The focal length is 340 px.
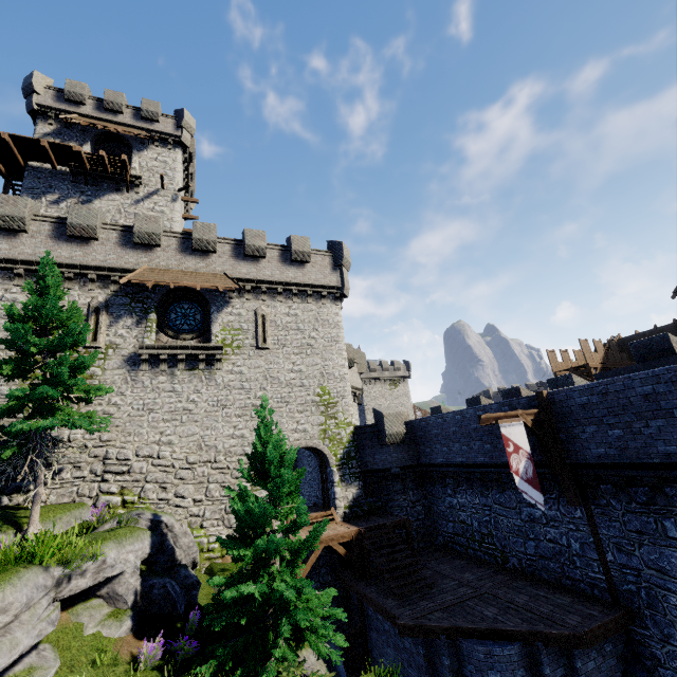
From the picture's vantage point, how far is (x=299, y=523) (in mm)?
10148

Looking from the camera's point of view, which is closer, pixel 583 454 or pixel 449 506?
pixel 583 454

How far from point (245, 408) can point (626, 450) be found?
53.7 feet

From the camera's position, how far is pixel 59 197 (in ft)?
78.6

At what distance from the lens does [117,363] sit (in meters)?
17.2

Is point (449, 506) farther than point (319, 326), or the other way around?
point (319, 326)

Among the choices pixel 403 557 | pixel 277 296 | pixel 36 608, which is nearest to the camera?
pixel 36 608

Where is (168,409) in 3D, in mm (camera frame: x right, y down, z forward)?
(-8707, 3662, 17359)

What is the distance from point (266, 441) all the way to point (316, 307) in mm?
12434

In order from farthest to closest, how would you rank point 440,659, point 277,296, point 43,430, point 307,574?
point 277,296, point 307,574, point 43,430, point 440,659

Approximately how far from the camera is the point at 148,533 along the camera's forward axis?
38.0 feet

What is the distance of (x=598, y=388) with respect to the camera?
11.3 meters

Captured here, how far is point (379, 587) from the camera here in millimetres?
14461

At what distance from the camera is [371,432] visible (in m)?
20.5

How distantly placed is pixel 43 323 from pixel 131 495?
8129mm

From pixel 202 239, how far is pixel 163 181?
1051 cm

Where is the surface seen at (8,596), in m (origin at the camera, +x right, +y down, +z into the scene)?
(-7.20, 5.63, 7.40)

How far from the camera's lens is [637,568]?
1063 centimetres

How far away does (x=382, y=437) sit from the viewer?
19844 mm

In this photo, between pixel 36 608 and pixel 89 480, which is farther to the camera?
pixel 89 480

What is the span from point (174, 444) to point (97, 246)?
37.3 feet

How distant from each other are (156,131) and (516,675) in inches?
1509

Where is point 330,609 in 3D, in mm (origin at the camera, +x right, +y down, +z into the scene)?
(-227, 7753, 9672)
